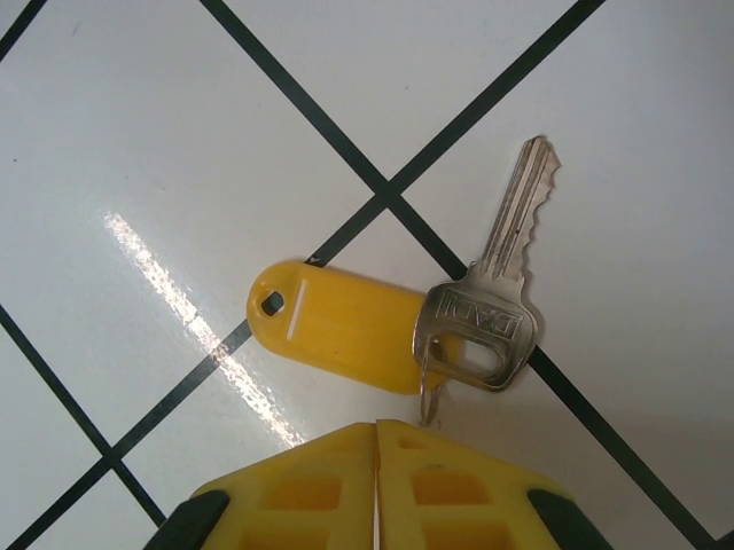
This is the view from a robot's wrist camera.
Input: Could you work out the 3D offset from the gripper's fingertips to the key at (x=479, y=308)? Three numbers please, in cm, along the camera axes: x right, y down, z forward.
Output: (2.2, -2.8, 0.3)
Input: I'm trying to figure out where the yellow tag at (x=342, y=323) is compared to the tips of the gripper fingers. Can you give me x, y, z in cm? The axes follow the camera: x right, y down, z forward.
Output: (-0.8, -2.5, 0.9)
